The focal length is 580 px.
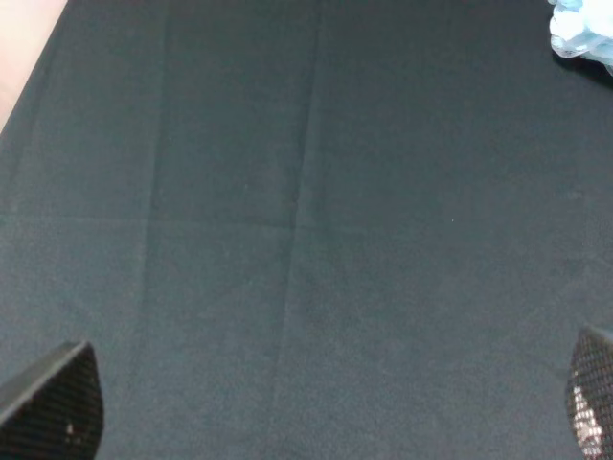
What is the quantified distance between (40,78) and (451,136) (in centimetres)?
31.9

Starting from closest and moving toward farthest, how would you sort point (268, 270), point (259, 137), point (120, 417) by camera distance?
point (120, 417) → point (268, 270) → point (259, 137)

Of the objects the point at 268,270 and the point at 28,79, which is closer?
the point at 268,270

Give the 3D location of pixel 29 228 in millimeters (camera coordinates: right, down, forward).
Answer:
(-181, 1, 386)

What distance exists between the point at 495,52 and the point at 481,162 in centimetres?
11.3

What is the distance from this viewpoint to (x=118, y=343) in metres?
0.35

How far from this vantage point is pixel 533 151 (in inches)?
16.77

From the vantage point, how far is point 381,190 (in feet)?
1.34

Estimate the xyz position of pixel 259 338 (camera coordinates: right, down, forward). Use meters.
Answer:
(-0.028, 0.067, 0.351)

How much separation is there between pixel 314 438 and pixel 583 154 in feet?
0.91

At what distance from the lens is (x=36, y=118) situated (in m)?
0.44

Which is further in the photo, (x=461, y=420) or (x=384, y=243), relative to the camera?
(x=384, y=243)

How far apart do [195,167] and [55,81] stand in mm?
140

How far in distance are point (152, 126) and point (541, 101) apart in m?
0.30

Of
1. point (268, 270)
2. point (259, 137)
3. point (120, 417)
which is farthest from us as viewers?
point (259, 137)

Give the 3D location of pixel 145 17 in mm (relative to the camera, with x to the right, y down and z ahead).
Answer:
(-136, -178, 499)

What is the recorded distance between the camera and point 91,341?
0.35 meters

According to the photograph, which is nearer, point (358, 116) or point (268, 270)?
point (268, 270)

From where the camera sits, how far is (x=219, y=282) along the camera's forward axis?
0.37 meters

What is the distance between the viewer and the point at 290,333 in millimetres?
353

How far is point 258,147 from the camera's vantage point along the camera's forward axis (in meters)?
0.43

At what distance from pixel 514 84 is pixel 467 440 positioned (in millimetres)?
276

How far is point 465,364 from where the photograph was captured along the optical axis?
346 mm
